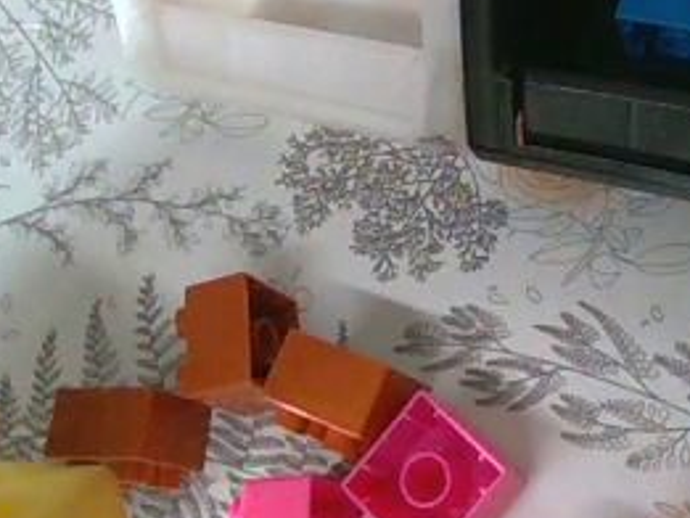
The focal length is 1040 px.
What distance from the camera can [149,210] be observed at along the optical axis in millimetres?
354

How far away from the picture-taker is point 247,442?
312mm

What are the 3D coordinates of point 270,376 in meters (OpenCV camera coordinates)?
(-0.018, 0.030, 0.279)

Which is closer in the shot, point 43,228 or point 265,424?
point 265,424

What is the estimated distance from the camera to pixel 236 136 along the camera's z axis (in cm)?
34.8

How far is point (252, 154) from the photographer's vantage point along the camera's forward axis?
13.50 inches

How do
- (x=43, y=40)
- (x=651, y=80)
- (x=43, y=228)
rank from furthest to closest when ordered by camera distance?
1. (x=43, y=40)
2. (x=43, y=228)
3. (x=651, y=80)

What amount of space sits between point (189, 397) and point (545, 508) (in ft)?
0.341

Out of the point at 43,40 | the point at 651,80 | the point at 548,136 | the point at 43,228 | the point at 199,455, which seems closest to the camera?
the point at 548,136

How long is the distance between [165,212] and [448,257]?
0.336 feet

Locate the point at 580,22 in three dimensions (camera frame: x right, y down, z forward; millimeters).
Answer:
(68, -69, 290)

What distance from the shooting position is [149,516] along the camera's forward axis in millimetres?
319

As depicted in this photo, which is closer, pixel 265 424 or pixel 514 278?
pixel 514 278

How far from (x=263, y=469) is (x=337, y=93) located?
4.26 inches

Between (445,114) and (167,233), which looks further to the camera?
(167,233)

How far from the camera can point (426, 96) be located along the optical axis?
272mm

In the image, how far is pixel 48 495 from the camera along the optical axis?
0.296ft

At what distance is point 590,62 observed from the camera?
29.2cm

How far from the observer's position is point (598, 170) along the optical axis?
25.7 cm

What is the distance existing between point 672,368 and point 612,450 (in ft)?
0.086

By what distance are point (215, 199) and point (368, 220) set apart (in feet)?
0.185

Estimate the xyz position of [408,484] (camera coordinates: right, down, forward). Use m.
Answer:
(0.016, 0.055, 0.264)

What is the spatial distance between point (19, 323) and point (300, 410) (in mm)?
132
